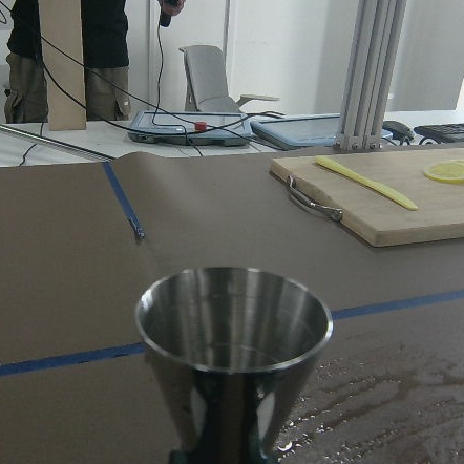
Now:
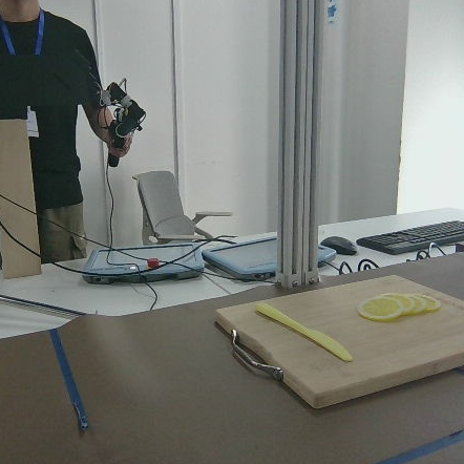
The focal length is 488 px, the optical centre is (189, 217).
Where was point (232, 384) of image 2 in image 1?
[288, 220]
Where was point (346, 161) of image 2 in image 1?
[410, 53]
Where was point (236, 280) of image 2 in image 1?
[284, 152]
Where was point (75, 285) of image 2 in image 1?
[119, 141]
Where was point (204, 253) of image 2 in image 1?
[252, 123]
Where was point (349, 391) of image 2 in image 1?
[412, 233]
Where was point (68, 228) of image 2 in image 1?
[113, 91]
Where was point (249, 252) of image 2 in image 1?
[299, 127]
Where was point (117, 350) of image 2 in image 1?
[169, 183]
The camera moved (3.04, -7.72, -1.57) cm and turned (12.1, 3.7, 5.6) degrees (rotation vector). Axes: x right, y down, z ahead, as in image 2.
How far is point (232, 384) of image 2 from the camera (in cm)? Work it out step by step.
In image 1: (288, 220)
Lens distortion: small
Corrected for the turn = (288, 220) rotated by (-12.1, -3.7, -5.6) degrees = (262, 316)
Disparity in y = 316 - 384 = -68 px
Pixels from centre = 316 - 217 = 99 px
Depth = (focal length × move down - pixels from centre × move ahead) / disparity = (488 × (-7.72) - 99 × (-1.57)) / (-68) = (-3767.36 - (-155.43)) / (-68) = -3611.93 / (-68) = 53.1 cm
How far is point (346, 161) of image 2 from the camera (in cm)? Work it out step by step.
In image 1: (410, 53)
Lens distortion: small
Corrected for the turn = (410, 53) rotated by (-12.1, -3.7, -5.6) degrees = (352, 147)
Disparity in y = 147 - 161 = -14 px
Pixels from centre = 147 - 217 = -70 px
Depth = (focal length × move down - pixels from centre × move ahead) / disparity = (488 × (-7.72) - (-70) × (-1.57)) / (-14) = (-3767.36 - 109.9) / (-14) = -3877.26 / (-14) = 276.9 cm
